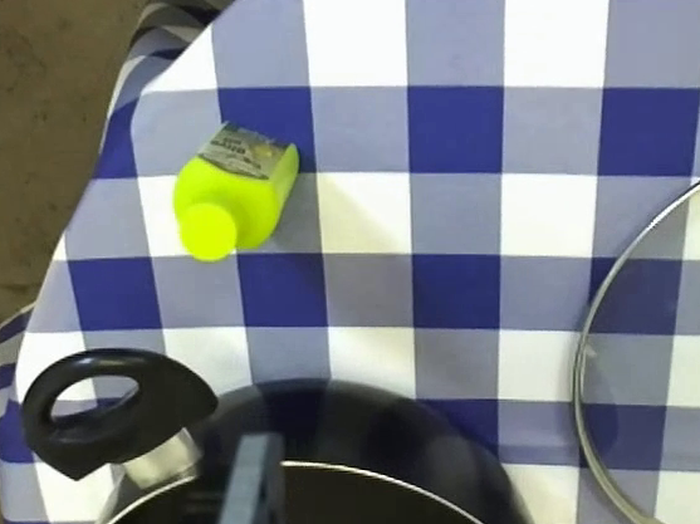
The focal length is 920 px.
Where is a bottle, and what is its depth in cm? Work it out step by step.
Pixel: (235, 180)
Edge pixels: (178, 174), (279, 216)
Size in pixels = sqrt((279 - 178)^2 + (216 - 174)^2) = 109 px
Physical size ≈ 4.1 cm
Depth = focal length * physical size / size in pixels = 920 * 4.1 / 109 = 34.6 cm
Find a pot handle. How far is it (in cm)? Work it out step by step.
Pixel: (96, 437)
Edge pixels: (24, 435), (195, 373)
Size in pixels = sqrt((195 - 24)^2 + (435 - 373)^2) = 182 px
Physical size ≈ 8.1 cm
Depth = focal length * physical size / size in pixels = 920 * 8.1 / 182 = 40.9 cm
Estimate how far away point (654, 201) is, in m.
0.428
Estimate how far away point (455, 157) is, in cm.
42.4
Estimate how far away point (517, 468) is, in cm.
50.3
